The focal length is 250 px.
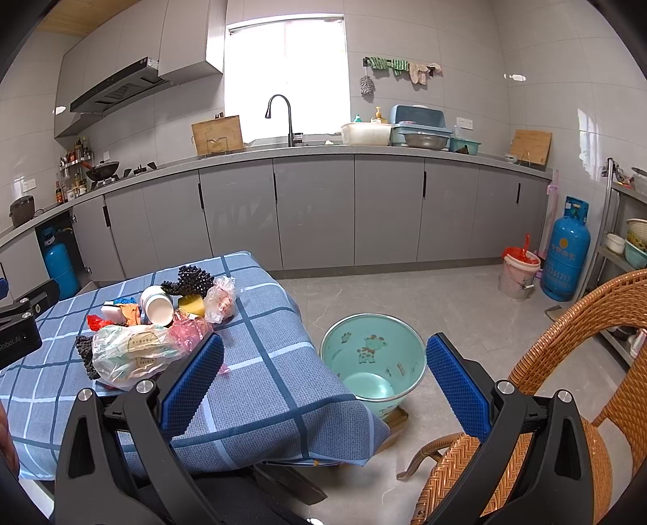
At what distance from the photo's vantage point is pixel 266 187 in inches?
49.44

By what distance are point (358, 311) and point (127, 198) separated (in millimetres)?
1573

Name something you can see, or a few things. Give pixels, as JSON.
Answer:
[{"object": "woven rattan chair", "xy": [586, 363]}]

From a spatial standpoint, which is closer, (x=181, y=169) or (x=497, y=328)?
(x=497, y=328)

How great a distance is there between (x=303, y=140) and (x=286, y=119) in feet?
0.732

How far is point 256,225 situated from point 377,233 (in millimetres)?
683

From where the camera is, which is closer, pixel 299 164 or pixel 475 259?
pixel 299 164

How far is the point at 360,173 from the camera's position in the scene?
4.105ft

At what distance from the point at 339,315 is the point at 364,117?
140.2 cm

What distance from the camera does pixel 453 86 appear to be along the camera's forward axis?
145.3 centimetres

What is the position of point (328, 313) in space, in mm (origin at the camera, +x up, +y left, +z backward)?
(-238, -18, -1230)

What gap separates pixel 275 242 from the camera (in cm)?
140.2

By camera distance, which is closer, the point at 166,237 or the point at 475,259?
the point at 166,237

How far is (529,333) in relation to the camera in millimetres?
922

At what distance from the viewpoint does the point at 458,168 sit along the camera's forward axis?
1.245 m

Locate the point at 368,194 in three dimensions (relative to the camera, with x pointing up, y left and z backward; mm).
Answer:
(382, -234, -1306)

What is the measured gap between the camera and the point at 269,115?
1307 mm

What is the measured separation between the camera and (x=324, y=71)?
1.427 m
